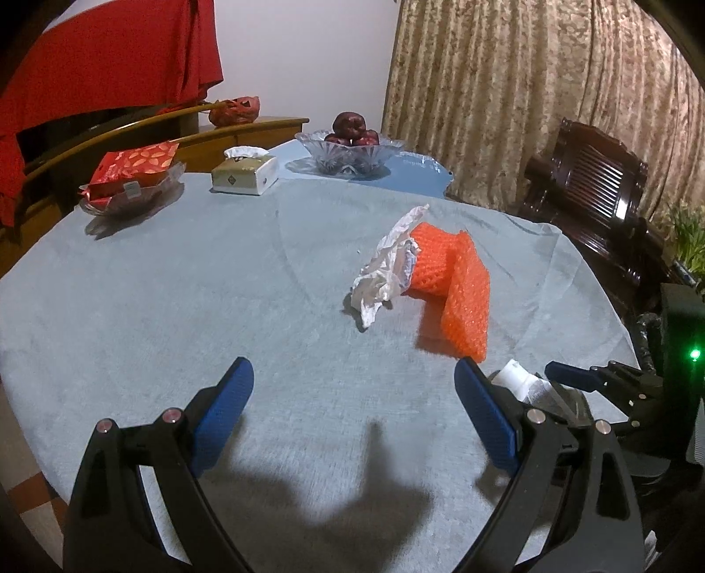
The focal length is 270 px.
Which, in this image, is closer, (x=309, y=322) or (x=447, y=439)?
(x=447, y=439)

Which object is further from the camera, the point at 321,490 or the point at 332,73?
the point at 332,73

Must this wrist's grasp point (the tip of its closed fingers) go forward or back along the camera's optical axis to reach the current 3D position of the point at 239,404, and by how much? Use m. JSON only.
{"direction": "back", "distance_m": 0.035}

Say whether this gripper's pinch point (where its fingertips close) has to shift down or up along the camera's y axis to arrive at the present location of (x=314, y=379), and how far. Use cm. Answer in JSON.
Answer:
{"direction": "down", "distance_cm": 3.2}

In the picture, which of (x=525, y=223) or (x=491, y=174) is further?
(x=491, y=174)

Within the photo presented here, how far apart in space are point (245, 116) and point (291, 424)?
1332 millimetres

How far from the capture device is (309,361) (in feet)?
0.67

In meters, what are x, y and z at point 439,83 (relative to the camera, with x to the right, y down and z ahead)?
(0.686, -1.683, 1.658)

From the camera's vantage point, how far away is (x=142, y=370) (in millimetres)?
171

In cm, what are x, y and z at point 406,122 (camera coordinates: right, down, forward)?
(45.8, -148.4, 205.7)

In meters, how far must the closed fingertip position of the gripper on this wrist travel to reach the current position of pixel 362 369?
0.08

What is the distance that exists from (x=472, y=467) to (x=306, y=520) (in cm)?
11.2

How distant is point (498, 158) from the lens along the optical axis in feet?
5.60

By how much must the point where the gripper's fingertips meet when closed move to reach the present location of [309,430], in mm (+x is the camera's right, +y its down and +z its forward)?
(-30, 58, 30)

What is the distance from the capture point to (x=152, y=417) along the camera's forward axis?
14.3 centimetres

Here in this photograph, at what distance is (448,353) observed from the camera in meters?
0.22

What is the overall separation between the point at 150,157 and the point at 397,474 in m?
0.64

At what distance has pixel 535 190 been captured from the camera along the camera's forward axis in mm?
1068

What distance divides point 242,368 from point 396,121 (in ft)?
8.49

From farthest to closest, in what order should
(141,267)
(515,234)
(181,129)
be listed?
(181,129) → (515,234) → (141,267)

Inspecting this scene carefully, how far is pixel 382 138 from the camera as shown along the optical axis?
2.100ft

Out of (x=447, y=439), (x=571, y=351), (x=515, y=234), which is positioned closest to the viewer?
(x=447, y=439)

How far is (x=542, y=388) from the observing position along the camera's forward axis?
0.557ft

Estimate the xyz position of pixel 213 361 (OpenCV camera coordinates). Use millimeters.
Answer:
(-115, 58, 193)

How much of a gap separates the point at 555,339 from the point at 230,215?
0.48m

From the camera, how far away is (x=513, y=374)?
0.18 metres

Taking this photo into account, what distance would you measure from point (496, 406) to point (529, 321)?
0.769ft
